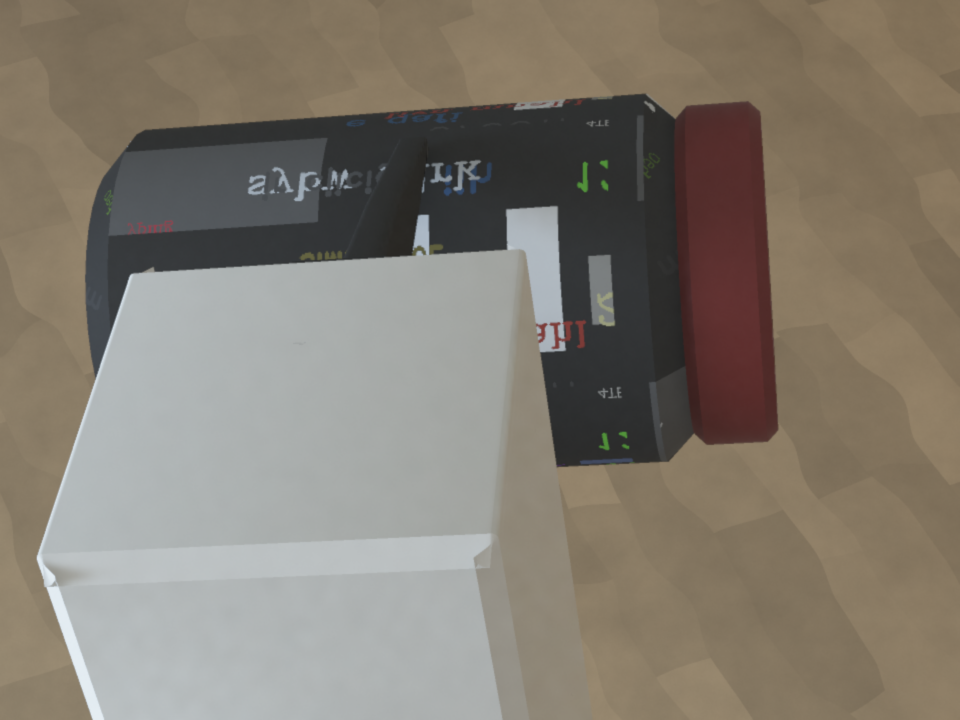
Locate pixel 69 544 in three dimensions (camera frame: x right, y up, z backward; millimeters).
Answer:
(-49, -22, -259)

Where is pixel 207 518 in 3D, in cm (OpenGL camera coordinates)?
(-3.2, -1.9, -26.0)

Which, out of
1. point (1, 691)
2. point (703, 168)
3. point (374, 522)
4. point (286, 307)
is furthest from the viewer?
point (1, 691)

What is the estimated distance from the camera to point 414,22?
2.176 m

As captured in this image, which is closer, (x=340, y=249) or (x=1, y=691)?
(x=340, y=249)

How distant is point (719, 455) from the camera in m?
1.862

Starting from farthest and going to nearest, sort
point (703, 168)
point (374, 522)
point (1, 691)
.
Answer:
1. point (1, 691)
2. point (703, 168)
3. point (374, 522)

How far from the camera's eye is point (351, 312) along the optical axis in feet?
0.947

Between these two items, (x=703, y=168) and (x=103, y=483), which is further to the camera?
(x=703, y=168)

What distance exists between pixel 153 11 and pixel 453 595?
1.978m

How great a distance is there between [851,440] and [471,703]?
64.73 inches

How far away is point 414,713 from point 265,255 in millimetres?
127

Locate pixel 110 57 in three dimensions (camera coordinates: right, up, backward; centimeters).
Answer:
(-35.9, 29.4, -212.8)

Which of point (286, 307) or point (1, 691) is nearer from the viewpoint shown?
point (286, 307)

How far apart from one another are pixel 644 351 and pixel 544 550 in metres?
0.078

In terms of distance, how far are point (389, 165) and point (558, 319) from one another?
38 mm

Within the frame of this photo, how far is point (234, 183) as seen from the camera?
0.382 metres

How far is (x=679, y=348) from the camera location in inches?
14.65

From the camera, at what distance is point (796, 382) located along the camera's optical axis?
1.915m

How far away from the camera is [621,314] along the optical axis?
1.203 feet

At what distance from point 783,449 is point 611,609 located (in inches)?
8.81

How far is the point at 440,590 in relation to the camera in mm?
254

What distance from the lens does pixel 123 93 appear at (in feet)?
6.885
